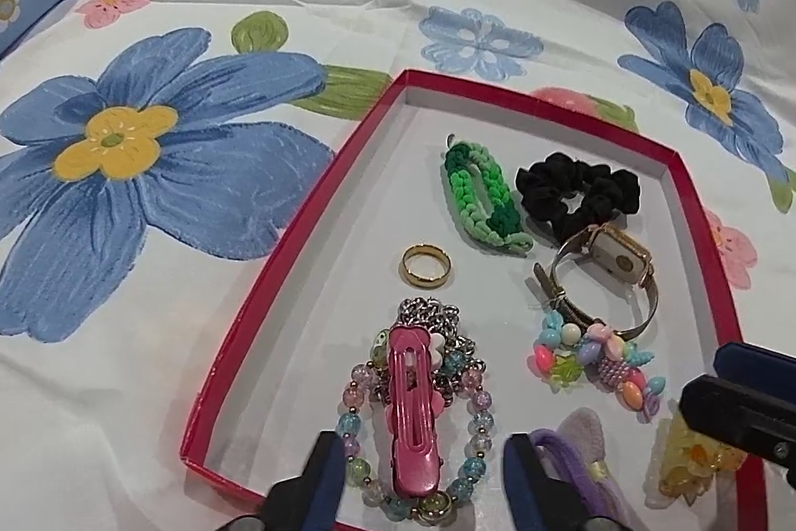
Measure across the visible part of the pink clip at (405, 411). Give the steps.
True size ≈ 1.8 cm
Opposite edges: (386, 411), (439, 413)
Size in the image = sqrt((439 - 386)^2 + (413 - 411)^2) = 53 px
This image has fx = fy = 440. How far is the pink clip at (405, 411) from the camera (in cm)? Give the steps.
Distance from the camera = focal length * true size / size in the image = 440 * 1.8 / 53 = 14.9 cm
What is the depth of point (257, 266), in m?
0.180
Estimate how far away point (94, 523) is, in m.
0.109
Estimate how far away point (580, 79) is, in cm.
33.2
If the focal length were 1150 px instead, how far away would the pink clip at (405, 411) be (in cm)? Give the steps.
Distance from the camera = focal length * true size / size in the image = 1150 * 1.8 / 53 = 39.1 cm
